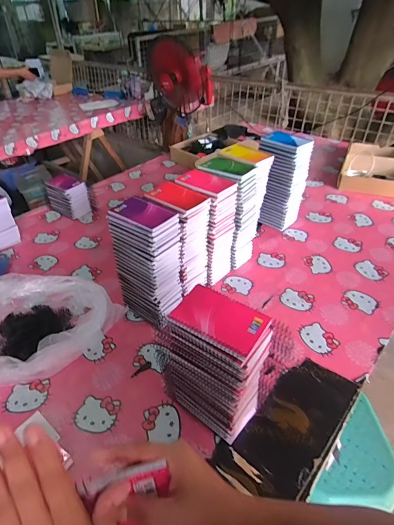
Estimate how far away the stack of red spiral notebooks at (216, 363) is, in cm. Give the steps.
Opposite edges: (216, 291), (217, 435)
Real size ≈ 25.3 cm
Size in pixels = √((217 − 216)² + (435 − 291)²) = 144 px
Focal length ≈ 320 px
Depth = focal length × real size ÷ size in pixels = 320 × 25.3 ÷ 144 = 56.2 cm
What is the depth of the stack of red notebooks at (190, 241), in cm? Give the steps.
Opposite edges: (165, 181), (205, 283)
Real size ≈ 27.4 cm
Size in pixels = √((205 − 165)² + (283 − 181)²) = 110 px
Depth = focal length × real size ÷ size in pixels = 320 × 27.4 ÷ 110 = 79.7 cm
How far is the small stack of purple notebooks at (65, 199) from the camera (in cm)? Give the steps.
Opposite edges: (47, 196), (89, 196)
Real size ≈ 16.1 cm
Size in pixels = 89 − 47 = 42 px
Depth = focal length × real size ÷ size in pixels = 320 × 16.1 ÷ 42 = 122.7 cm
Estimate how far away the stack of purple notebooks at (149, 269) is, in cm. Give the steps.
Opposite edges: (134, 196), (159, 325)
Real size ≈ 31.2 cm
Size in pixels = √((159 − 134)² + (325 − 196)²) = 131 px
Depth = focal length × real size ÷ size in pixels = 320 × 31.2 ÷ 131 = 76.2 cm
